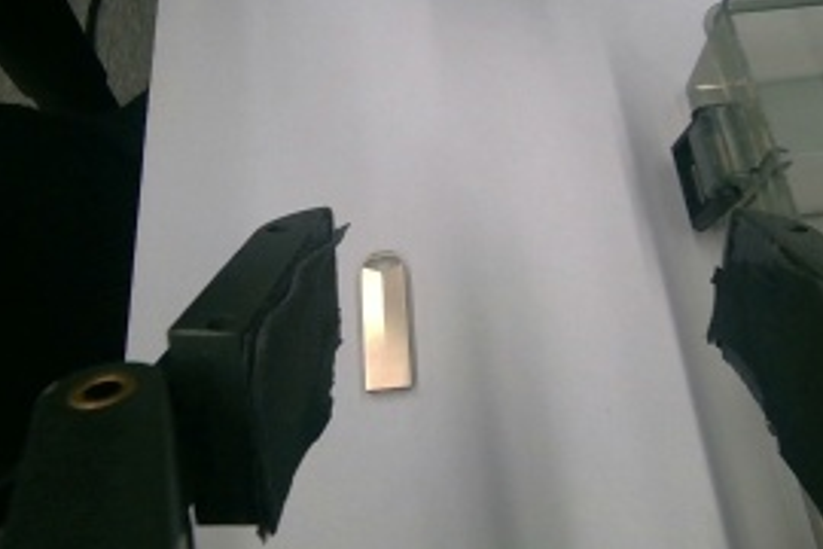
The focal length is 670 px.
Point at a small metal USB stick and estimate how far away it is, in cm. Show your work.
Position in the image: (385, 321)
Edge pixels: (382, 251), (389, 388)
Span in pixels = sqrt((389 - 382)^2 + (388 - 251)^2) = 137 px
Physical span: about 3.8 cm
Distance from the camera = focal length * physical span / span in pixels = 670 * 3.8 / 137 = 18.6 cm
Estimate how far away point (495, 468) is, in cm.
16.7
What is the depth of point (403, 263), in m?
0.19
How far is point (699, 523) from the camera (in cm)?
16.2
